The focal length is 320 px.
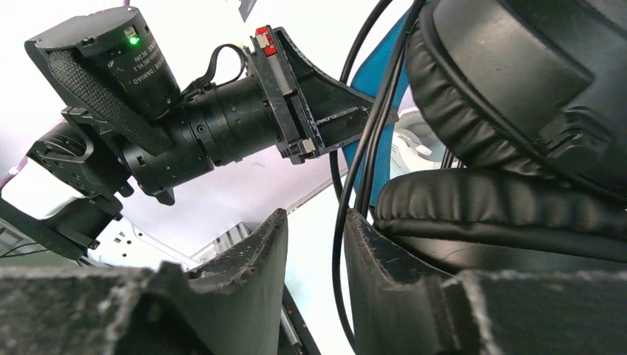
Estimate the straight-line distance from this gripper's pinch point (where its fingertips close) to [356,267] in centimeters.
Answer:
6.3

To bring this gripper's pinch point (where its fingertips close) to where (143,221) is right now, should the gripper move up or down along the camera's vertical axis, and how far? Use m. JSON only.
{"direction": "down", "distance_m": 0.080}

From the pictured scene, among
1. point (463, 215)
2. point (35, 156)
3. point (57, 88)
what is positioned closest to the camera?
point (463, 215)

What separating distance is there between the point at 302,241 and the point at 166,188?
19.57 inches

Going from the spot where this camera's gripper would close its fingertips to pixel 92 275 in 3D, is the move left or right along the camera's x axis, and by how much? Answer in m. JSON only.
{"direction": "left", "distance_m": 0.024}

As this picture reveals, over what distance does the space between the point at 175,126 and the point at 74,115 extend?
0.061 metres

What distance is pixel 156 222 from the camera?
727mm

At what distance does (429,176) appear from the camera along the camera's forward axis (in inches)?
4.17

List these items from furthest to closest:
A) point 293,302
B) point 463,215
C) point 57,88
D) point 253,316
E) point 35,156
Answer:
point 293,302 > point 35,156 > point 57,88 > point 463,215 > point 253,316

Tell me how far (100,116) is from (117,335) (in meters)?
0.193

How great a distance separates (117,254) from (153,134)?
0.316 meters

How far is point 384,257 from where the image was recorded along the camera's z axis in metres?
0.088

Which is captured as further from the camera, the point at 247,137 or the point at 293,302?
the point at 293,302

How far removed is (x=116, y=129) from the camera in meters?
0.192

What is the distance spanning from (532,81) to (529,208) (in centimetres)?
3.5

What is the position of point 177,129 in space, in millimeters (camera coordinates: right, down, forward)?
(-94, -33, 216)

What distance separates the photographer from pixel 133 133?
193 millimetres

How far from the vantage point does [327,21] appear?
686 millimetres

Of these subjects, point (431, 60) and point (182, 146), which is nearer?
point (431, 60)

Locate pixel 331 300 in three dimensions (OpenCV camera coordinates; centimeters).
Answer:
(2.8, 22.3, 57.8)

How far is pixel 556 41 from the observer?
84 mm

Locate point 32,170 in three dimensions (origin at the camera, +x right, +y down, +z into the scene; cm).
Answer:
(-25.4, -0.7, 28.1)

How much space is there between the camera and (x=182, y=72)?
1.990 feet

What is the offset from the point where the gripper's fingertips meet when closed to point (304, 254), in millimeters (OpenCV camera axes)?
(-23, 145, 526)

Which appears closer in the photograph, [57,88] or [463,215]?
[463,215]

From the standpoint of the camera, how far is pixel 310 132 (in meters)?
0.233

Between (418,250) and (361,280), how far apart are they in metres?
0.031
